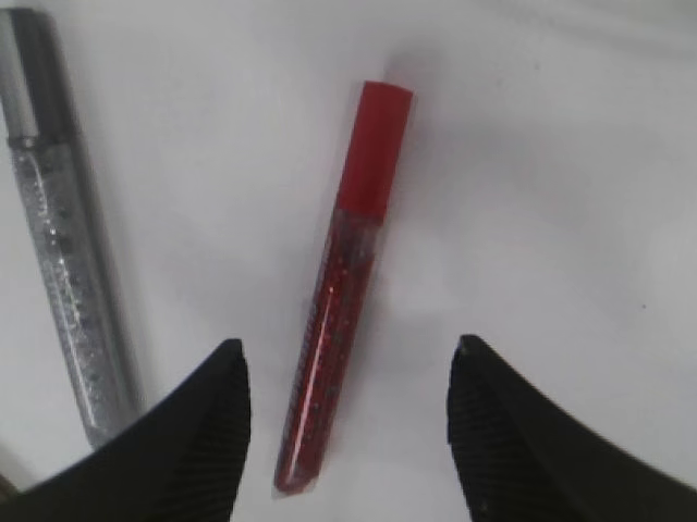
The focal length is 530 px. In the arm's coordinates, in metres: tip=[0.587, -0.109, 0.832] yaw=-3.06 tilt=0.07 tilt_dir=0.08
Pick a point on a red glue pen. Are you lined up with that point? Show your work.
Red glue pen: pixel (383, 109)
Where the gripper would land: (350, 293)
Offset right in the picture: about 0.007 m
Offset up in the picture: about 0.049 m
Picture right, in the arm's axes = (cos(yaw), sin(yaw)) = (cos(-3.06), sin(-3.06)) = (-0.997, -0.082)
Picture up, in the arm's axes = (-sin(yaw), cos(yaw)) = (0.082, -0.997)
Move = offset right * picture right + offset up * picture up = 0.007 * (-0.997, -0.082) + 0.049 * (0.082, -0.997) = (-0.003, -0.049) m
Target = tip + move = (0.587, -0.109) + (-0.003, -0.049) = (0.584, -0.158) m
Distance to move = sqrt((-0.003)^2 + (-0.049)^2) = 0.049 m
Lined up (within 0.02 m)? 0.049 >= 0.02, so no
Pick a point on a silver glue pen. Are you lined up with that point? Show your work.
Silver glue pen: pixel (41, 140)
Where the gripper would land: (350, 293)
Offset right in the picture: about -0.079 m
Offset up in the picture: about 0.039 m
Picture right, in the arm's axes = (cos(yaw), sin(yaw)) = (cos(-3.06), sin(-3.06)) = (-0.997, -0.082)
Picture up, in the arm's axes = (-sin(yaw), cos(yaw)) = (0.082, -0.997)
Move = offset right * picture right + offset up * picture up = -0.079 * (-0.997, -0.082) + 0.039 * (0.082, -0.997) = (0.082, -0.032) m
Target = tip + move = (0.587, -0.109) + (0.082, -0.032) = (0.669, -0.141) m
Distance to move = sqrt(0.082^2 + (-0.032)^2) = 0.088 m
Lined up (within 0.02 m)? 0.088 >= 0.02, so no
